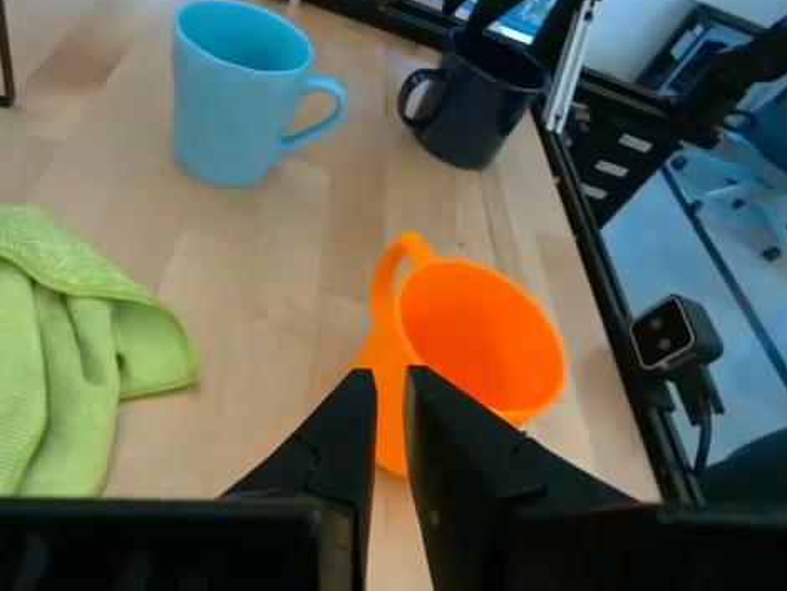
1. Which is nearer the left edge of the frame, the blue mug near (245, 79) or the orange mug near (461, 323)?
the blue mug
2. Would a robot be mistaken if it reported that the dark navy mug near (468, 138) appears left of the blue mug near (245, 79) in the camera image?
yes
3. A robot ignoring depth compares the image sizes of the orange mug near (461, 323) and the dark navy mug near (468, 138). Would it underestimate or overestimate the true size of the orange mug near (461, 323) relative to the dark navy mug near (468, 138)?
overestimate
